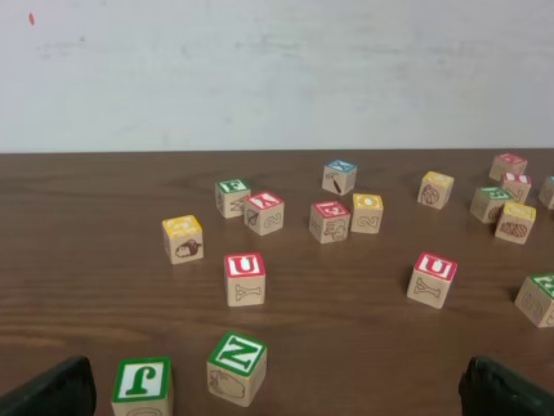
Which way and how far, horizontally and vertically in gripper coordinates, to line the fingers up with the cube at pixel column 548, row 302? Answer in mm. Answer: Right 211 mm, then down 117 mm
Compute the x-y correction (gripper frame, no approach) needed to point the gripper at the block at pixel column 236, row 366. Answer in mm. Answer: Left 23 mm, then down 112 mm
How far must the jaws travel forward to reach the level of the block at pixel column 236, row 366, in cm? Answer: Approx. 12.1 cm
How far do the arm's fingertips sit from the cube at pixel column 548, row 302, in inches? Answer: Approx. 12.2 in
